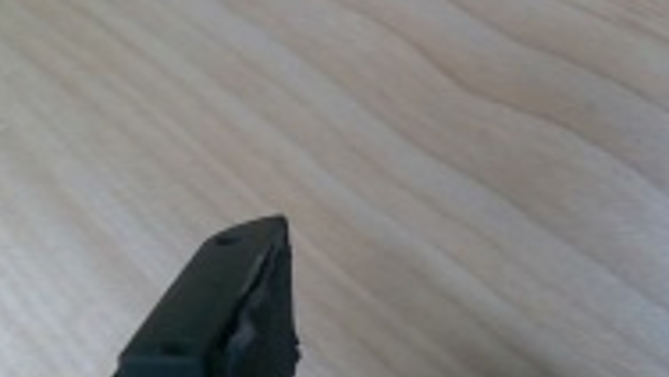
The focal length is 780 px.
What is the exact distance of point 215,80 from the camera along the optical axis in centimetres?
16.5

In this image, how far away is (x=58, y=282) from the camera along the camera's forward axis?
0.155 metres

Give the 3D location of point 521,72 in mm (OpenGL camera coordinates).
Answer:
(37, 23, -152)

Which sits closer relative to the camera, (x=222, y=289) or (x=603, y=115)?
(x=222, y=289)

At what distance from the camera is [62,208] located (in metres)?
0.160

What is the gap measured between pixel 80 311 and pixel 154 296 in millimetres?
15

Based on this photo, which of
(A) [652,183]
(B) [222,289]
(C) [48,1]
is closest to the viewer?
(B) [222,289]

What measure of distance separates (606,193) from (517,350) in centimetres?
3.4

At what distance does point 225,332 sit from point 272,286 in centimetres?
1.5

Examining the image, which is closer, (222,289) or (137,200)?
(222,289)

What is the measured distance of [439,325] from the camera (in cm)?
13.7

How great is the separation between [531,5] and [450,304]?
65 millimetres

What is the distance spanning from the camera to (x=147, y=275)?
15.2 cm

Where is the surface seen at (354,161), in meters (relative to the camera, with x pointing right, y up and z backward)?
(0.004, 0.005, -0.152)

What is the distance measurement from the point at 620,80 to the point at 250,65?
75 mm

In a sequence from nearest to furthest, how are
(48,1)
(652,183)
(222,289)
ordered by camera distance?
(222,289), (652,183), (48,1)

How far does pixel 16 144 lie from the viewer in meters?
0.167

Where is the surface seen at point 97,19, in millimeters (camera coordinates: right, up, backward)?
(-50, 36, -175)

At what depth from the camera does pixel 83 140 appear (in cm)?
16.5

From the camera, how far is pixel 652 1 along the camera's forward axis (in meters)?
0.152

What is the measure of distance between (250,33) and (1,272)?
0.068 metres

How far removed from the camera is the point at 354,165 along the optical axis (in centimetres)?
15.2
